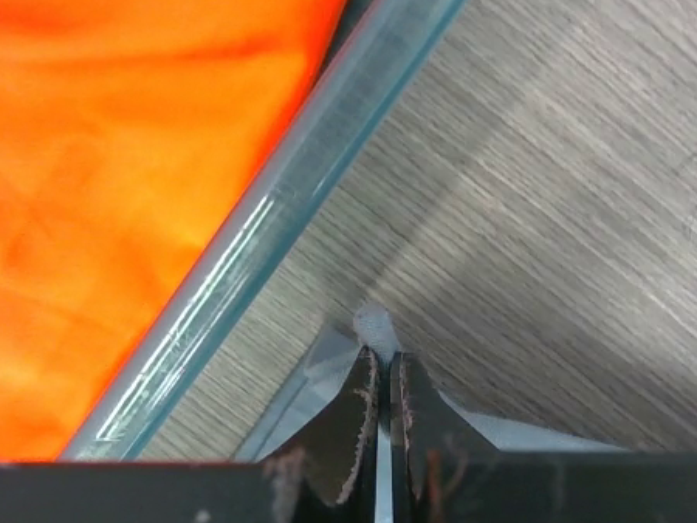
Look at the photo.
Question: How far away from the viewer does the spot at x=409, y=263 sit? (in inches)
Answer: 8.3

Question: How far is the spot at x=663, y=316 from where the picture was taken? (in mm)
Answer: 201

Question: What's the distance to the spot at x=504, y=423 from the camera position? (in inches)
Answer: 8.4

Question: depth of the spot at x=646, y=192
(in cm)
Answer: 19.7

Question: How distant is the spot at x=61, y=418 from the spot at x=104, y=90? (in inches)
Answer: 4.1

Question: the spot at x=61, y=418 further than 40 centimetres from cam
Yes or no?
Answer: No

